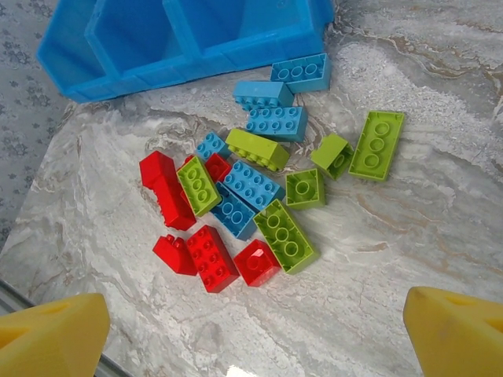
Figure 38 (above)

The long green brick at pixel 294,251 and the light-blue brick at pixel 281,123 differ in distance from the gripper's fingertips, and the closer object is the long green brick.
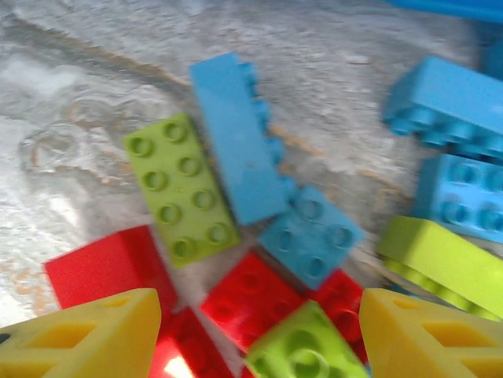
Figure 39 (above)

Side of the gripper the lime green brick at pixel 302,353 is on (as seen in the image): right
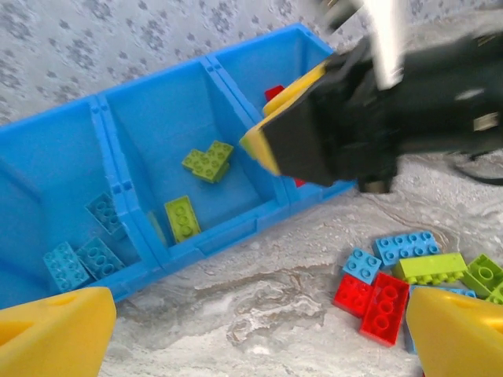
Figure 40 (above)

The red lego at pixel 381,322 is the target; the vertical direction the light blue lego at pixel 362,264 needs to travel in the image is down.
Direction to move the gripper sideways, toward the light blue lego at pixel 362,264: right.
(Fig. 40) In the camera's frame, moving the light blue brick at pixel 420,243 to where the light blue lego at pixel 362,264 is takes 67 millimetres to the left, 21 millimetres down and 8 millimetres back.
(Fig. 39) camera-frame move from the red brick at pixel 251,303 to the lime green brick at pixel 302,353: 18 millimetres to the right, 12 millimetres down and 14 millimetres back
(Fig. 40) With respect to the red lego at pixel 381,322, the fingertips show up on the left side of the frame.
